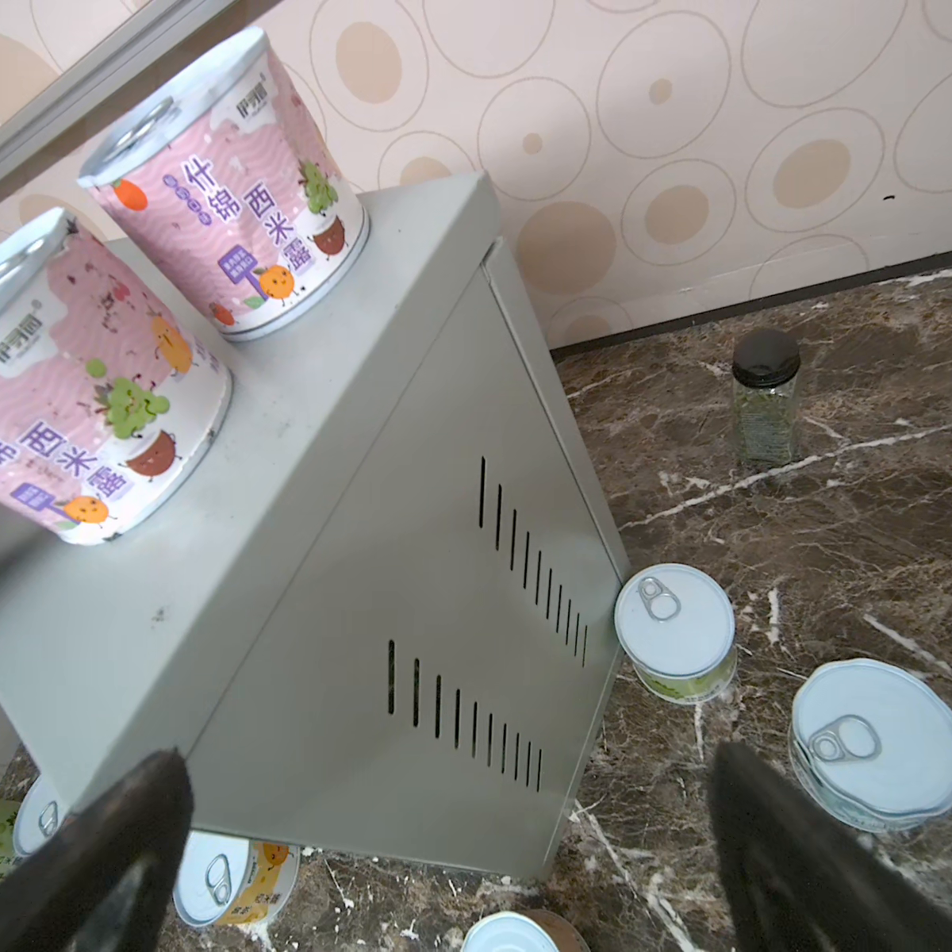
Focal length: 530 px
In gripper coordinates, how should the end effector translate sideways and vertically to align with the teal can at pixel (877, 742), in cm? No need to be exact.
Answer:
The in-plane displacement from the gripper axis to the teal can at pixel (877, 742) amounts to 23 centimetres to the right and 16 centimetres down.
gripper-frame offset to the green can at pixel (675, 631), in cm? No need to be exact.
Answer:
Move 15 centimetres to the right, 16 centimetres down and 21 centimetres forward.
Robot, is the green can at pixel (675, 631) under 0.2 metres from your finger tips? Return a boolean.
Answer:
false
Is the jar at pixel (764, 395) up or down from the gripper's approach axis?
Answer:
To aim directly at the jar at pixel (764, 395), the end effector must shift, in its own frame, down.
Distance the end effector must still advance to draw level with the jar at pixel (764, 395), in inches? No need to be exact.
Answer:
12 inches more.
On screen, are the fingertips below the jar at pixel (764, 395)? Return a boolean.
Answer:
True.
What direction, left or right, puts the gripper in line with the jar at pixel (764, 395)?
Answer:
Easy: right.
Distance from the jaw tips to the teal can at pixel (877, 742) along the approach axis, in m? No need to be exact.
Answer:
Roughly 0.13 metres ahead of the tips.
